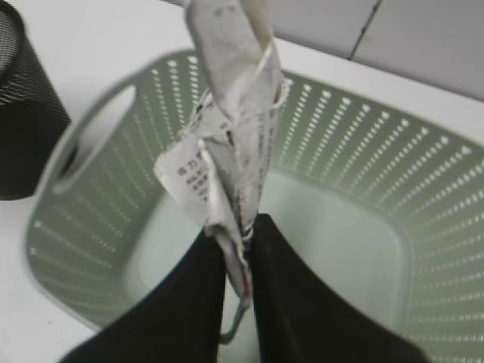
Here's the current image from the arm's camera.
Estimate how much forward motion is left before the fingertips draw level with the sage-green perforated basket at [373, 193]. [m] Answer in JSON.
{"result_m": 0.119}

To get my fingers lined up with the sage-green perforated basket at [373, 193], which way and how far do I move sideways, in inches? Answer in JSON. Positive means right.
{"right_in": 3.6}

